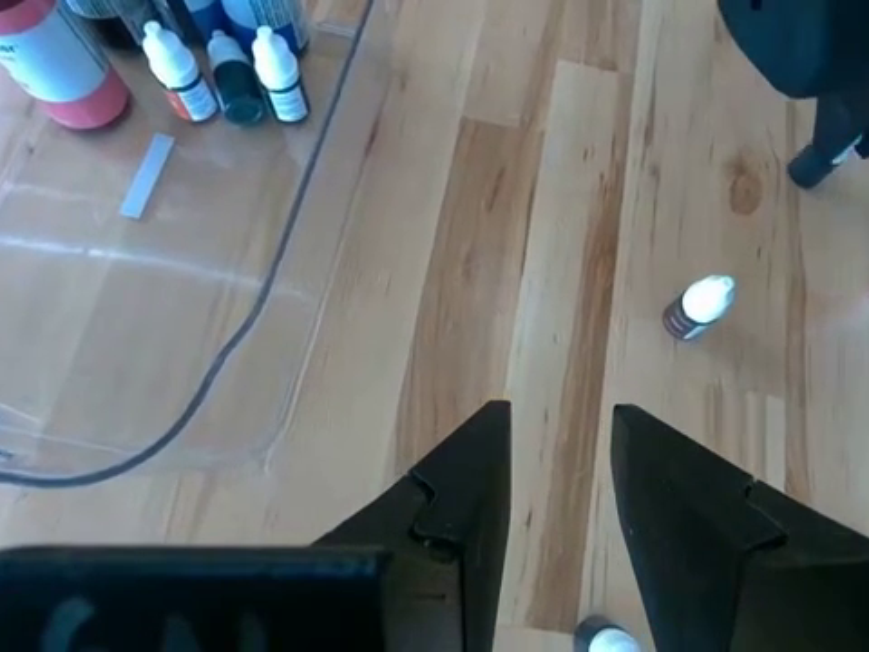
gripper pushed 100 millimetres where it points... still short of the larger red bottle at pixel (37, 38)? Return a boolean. true
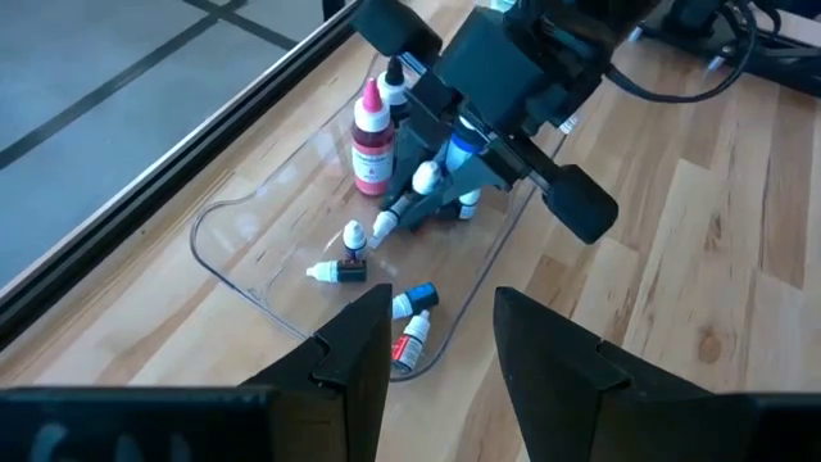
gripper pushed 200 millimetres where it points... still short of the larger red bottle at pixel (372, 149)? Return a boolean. true
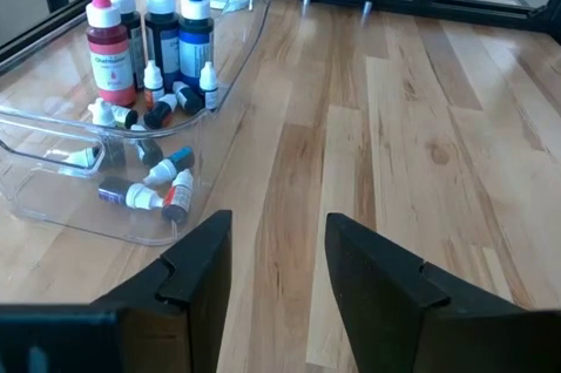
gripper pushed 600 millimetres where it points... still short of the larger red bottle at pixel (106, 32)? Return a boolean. false
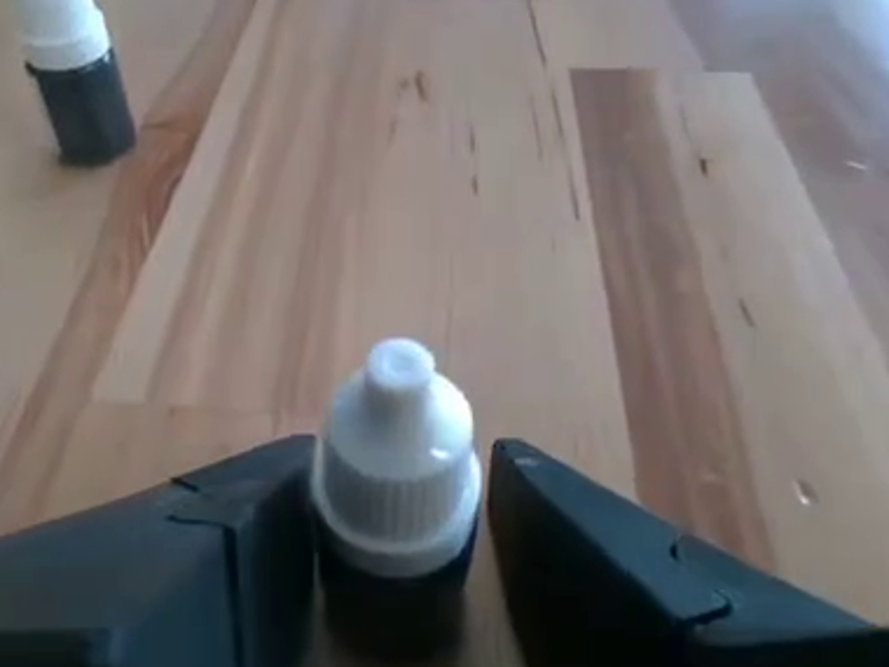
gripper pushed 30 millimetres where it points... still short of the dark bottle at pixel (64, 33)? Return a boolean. true
